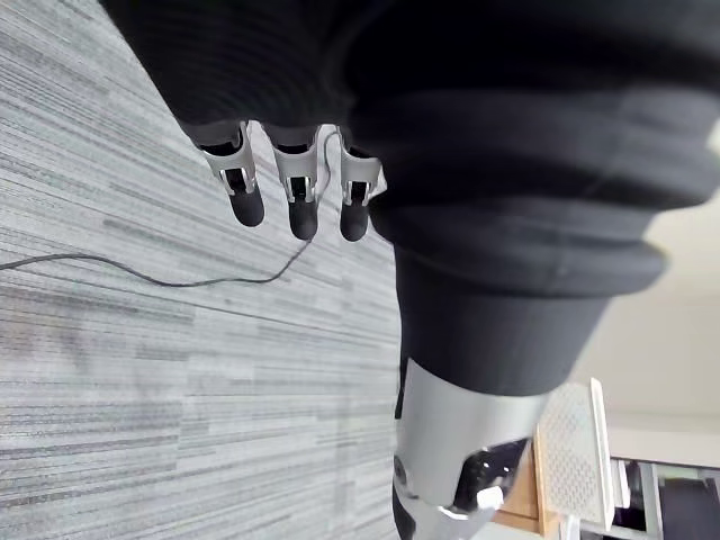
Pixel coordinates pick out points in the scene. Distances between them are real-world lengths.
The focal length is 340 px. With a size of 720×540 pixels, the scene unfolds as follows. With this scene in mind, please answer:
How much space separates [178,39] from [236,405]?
72.8 centimetres

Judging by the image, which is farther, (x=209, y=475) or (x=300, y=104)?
(x=209, y=475)

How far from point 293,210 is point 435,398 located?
0.135 metres

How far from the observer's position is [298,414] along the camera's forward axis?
32.02 inches

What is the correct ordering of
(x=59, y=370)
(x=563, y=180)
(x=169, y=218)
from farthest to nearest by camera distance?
(x=169, y=218) > (x=59, y=370) > (x=563, y=180)

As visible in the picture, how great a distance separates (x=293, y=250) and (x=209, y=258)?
0.722 ft

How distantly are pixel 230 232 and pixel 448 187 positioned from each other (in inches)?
28.64

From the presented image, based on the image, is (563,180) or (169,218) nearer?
(563,180)

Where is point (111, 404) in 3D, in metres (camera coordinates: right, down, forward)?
(-0.387, 0.187, 0.516)

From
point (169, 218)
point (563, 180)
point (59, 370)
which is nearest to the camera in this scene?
point (563, 180)

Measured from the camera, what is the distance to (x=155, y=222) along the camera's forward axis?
0.595 metres

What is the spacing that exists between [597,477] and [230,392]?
931 mm

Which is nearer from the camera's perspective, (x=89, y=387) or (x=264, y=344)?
(x=89, y=387)

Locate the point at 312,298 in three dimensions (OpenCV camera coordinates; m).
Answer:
(-0.146, 0.046, 0.884)

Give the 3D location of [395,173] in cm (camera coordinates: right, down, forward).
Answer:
(0.5, -2.1, 6.5)

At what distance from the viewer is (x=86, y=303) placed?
0.503 metres

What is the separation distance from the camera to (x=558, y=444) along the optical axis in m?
0.942

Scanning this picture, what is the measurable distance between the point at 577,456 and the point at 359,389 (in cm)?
61.0

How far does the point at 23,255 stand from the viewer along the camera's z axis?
45.4 cm

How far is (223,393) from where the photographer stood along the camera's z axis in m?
0.666

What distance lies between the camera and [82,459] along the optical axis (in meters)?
0.481

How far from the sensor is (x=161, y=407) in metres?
0.572

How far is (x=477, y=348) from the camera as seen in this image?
0.206 ft
